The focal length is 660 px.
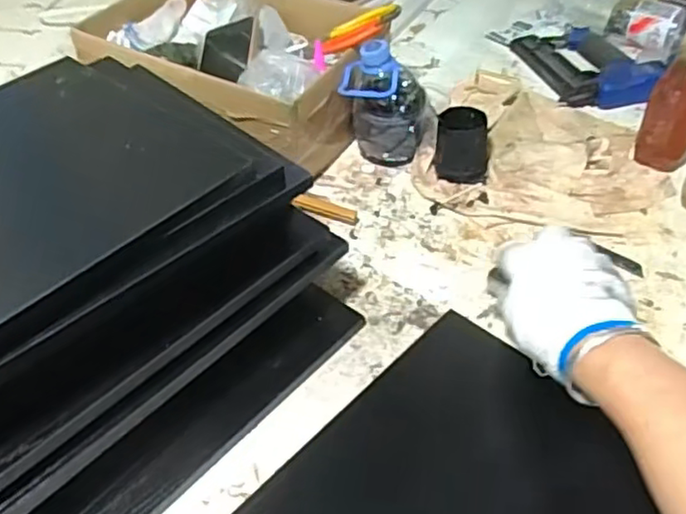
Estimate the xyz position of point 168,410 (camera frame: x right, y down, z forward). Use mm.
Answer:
(-140, 124, 534)

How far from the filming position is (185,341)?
477 mm

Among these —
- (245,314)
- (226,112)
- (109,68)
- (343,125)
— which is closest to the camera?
(245,314)

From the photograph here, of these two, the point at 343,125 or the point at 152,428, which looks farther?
the point at 343,125

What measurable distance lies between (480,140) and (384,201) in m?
0.129

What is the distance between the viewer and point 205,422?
1.763 ft

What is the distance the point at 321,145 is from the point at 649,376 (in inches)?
19.58

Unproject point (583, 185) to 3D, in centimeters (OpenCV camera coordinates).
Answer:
(27.4, -8.2, 75.5)

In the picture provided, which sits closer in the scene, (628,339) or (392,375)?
(628,339)

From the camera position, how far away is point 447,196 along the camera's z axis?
2.483 feet

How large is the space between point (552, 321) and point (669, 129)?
0.402 m

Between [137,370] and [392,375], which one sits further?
[392,375]

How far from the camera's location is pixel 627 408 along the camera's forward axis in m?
0.364

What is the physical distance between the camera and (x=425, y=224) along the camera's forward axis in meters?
0.736

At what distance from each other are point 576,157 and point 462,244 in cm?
18.4

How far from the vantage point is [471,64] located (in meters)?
0.981

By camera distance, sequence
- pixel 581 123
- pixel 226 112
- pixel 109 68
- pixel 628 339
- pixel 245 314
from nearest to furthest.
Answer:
1. pixel 628 339
2. pixel 245 314
3. pixel 109 68
4. pixel 226 112
5. pixel 581 123

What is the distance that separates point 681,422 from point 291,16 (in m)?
0.768

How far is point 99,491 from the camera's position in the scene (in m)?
0.491

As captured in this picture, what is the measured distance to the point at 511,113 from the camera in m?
0.854

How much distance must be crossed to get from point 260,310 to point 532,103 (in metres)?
0.539

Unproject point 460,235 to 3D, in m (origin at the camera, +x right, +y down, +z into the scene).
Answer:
(0.128, -0.023, 0.722)

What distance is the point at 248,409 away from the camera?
21.66 inches
